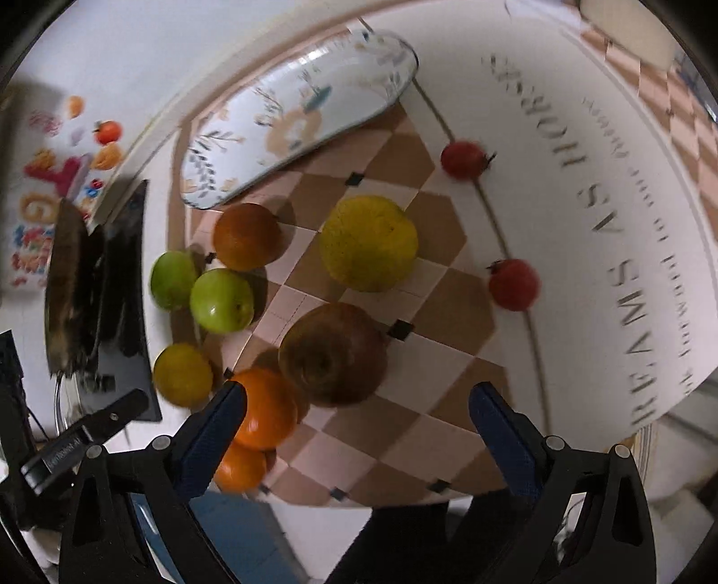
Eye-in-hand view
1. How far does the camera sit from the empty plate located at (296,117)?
About 220 mm
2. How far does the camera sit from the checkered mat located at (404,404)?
About 178 mm
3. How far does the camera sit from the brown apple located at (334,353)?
About 142 mm
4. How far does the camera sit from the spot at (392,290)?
About 186 mm
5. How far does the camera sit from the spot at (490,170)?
About 164 mm
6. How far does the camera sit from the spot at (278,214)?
About 225 mm
